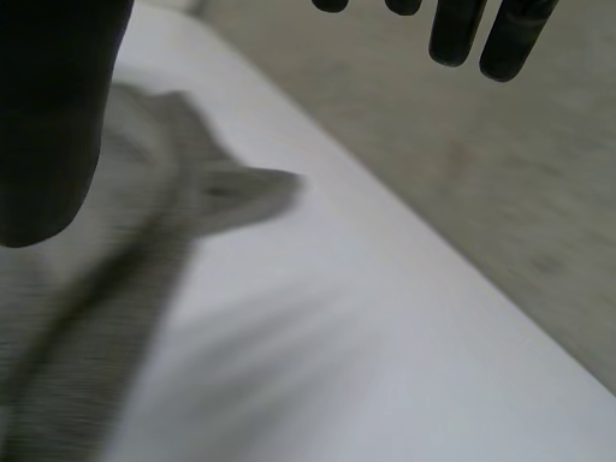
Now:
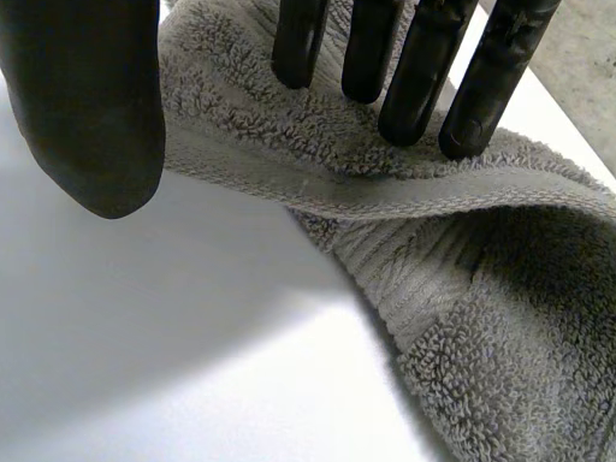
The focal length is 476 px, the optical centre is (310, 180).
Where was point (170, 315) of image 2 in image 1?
out of view
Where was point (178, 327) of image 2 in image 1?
out of view
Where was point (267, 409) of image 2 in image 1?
out of view
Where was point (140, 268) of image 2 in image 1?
out of view
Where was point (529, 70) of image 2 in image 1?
[476, 273]
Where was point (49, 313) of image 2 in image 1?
out of view
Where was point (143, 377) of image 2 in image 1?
out of view
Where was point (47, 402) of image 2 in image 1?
out of view
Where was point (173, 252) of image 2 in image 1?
out of view
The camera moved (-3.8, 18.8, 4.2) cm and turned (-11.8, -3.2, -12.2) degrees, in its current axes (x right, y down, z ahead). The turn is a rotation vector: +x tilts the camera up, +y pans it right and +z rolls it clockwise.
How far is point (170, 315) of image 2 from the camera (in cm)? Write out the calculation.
Match in image 1: out of view, so can't triangulate
Depth ~ 10.1 cm
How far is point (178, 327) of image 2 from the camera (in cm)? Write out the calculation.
Match in image 1: out of view, so can't triangulate
Depth ~ 10.0 cm
